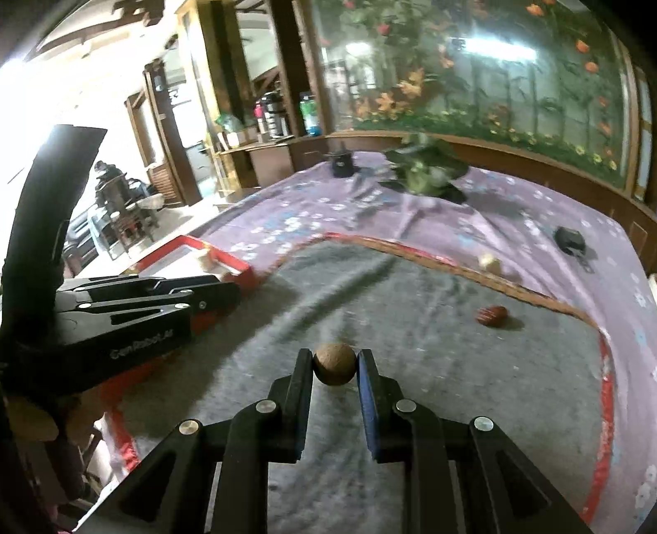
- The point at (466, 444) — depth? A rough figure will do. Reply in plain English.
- The estimated depth of the point at (466, 444) from the camera is 2 inches.
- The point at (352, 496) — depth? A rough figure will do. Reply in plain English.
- The estimated depth of the point at (352, 496) from the camera is 4 inches.
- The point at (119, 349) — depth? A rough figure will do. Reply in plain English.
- The estimated depth of the point at (119, 349) from the camera is 3 inches.
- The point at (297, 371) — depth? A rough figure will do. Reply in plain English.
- The estimated depth of the point at (297, 371) from the camera is 4 inches.
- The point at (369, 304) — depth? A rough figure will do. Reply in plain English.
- The estimated depth of the point at (369, 304) from the camera is 10 inches.
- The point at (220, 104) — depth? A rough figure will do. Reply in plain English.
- The estimated depth of the point at (220, 104) from the camera is 68 inches.
